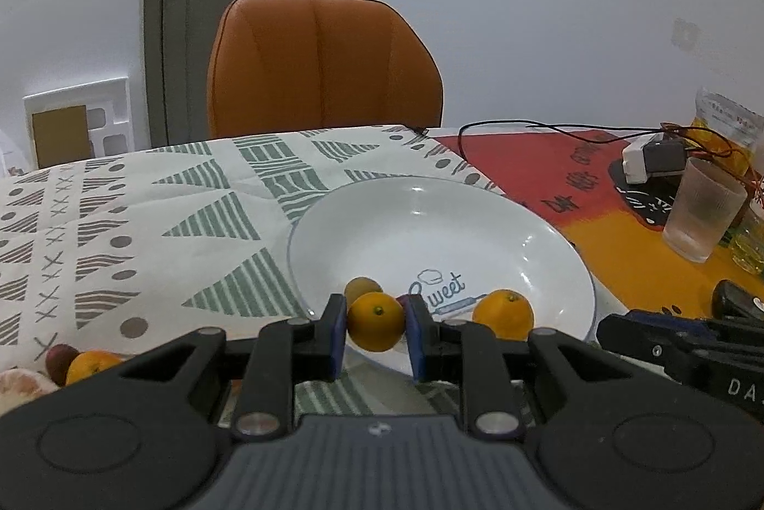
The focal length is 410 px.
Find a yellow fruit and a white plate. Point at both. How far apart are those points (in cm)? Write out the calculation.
Yellow fruit: at (377, 322), depth ≈ 12.9 cm
White plate: at (441, 240), depth ≈ 32.7 cm
Gap across the image ≈ 5.2 cm
Depth gap = 32.7 − 12.9 = 19.8 cm
Straight-line distance = √(gap across the image² + depth gap²) = √(5.2² + 19.8²) = 20.5 cm
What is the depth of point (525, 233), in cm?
31.5
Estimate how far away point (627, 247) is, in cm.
37.9
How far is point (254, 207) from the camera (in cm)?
34.1
